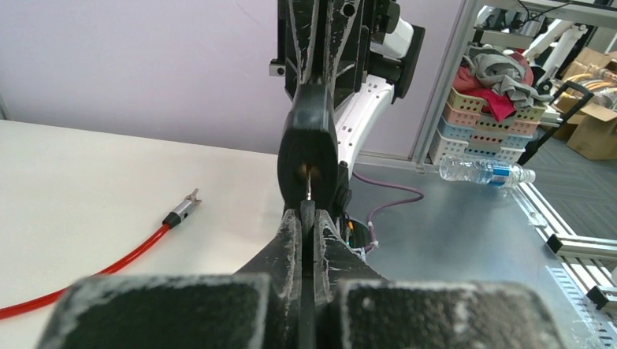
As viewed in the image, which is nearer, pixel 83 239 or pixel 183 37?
pixel 83 239

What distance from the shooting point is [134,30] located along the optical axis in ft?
2.338

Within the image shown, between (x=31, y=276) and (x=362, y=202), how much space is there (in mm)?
548

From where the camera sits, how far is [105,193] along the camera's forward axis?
0.623 m

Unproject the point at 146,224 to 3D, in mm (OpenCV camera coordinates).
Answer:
(-271, 85, 571)

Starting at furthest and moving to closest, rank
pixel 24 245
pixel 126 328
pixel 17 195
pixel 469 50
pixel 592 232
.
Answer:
pixel 592 232 > pixel 469 50 > pixel 17 195 > pixel 24 245 > pixel 126 328

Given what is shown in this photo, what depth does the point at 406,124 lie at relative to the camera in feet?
2.672

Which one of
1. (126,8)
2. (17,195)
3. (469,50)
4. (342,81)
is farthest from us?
(469,50)

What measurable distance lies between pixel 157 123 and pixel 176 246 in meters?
0.407

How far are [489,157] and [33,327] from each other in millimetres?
888

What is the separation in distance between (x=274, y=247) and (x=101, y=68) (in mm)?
840

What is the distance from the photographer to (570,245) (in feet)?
2.040

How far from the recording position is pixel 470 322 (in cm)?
3.1

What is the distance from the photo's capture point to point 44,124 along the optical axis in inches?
32.88

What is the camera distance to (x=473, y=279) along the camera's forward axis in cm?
55.1

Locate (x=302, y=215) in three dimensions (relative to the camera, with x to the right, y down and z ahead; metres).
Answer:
(-0.002, 0.016, 0.135)

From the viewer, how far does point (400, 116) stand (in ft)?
2.632

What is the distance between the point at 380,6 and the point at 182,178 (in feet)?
1.662

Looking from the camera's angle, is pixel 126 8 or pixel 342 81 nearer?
pixel 342 81

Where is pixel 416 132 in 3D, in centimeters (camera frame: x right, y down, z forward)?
(26.5, -10.2, 82.5)

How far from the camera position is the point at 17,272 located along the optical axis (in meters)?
0.469

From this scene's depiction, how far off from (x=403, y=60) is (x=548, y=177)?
103.59 inches

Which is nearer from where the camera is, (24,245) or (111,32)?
(24,245)
